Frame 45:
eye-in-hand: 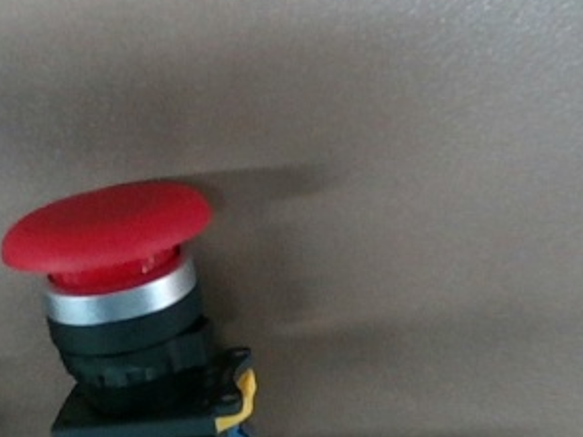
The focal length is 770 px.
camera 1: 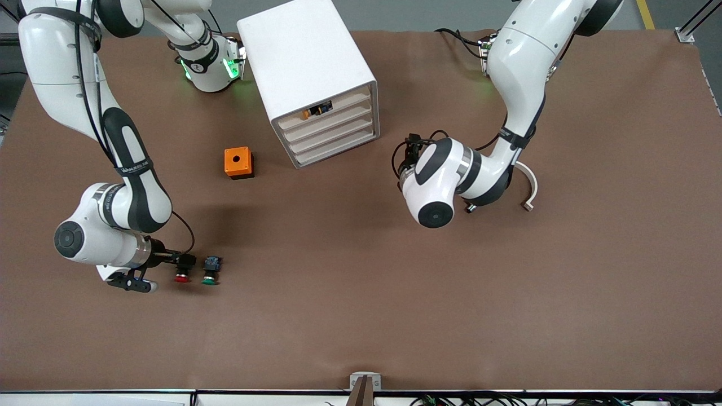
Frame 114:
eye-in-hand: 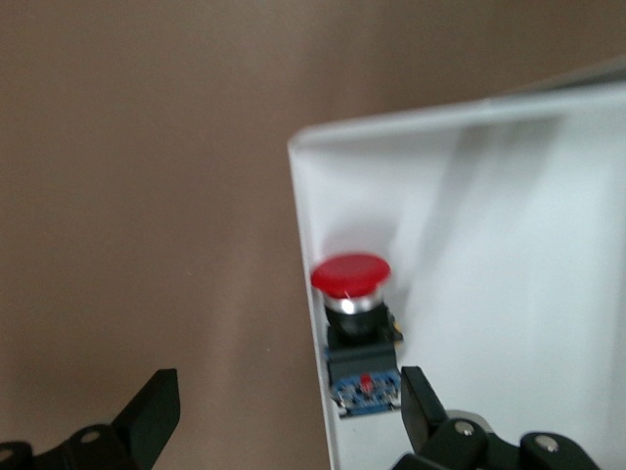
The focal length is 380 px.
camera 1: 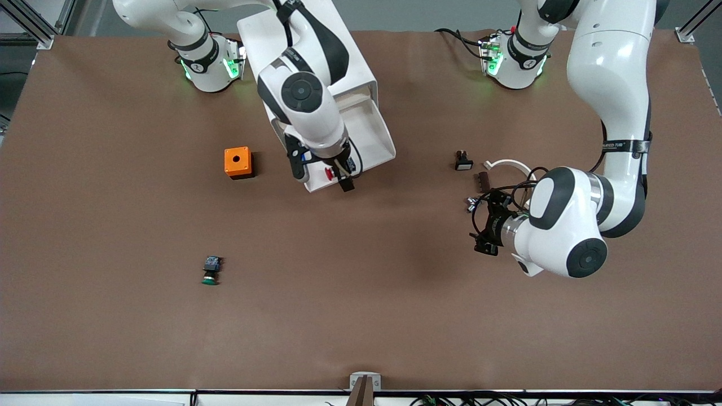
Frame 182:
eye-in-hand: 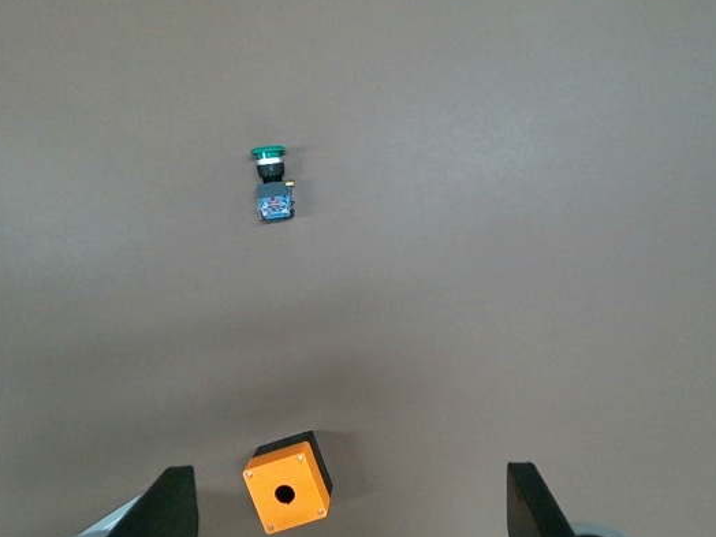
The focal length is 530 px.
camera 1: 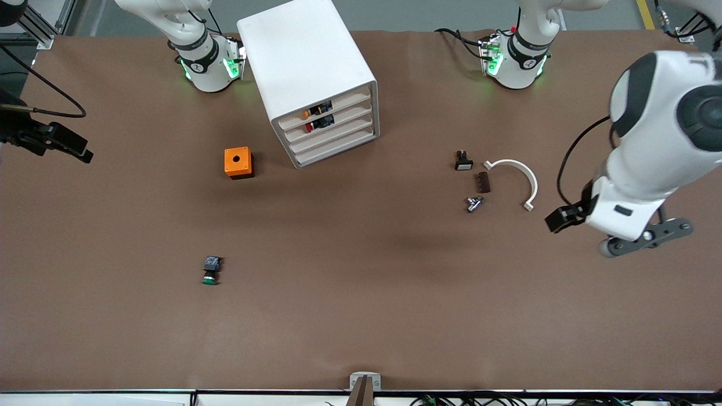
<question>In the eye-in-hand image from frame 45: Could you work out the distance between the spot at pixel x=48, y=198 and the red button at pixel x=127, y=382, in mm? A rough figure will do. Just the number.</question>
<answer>44</answer>
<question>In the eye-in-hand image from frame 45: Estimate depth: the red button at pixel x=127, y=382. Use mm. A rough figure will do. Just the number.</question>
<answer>143</answer>
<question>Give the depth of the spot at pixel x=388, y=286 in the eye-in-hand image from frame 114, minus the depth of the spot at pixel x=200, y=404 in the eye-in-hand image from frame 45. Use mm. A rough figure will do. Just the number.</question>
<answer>65</answer>
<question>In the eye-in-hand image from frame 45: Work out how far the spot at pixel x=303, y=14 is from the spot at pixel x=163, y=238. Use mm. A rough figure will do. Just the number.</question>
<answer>51</answer>
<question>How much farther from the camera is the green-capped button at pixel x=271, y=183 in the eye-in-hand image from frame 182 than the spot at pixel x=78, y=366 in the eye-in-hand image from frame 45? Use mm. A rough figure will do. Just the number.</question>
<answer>429</answer>
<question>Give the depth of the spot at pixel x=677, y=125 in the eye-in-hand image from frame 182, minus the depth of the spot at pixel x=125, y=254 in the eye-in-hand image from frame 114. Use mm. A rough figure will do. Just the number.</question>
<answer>215</answer>
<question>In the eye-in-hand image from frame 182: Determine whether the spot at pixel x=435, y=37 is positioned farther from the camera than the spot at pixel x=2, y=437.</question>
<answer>No</answer>
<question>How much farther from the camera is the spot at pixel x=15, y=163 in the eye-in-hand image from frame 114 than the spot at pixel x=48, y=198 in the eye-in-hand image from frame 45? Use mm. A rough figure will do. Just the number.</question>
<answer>162</answer>
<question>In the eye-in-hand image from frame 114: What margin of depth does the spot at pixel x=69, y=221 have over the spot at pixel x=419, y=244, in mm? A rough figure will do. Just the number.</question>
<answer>127</answer>
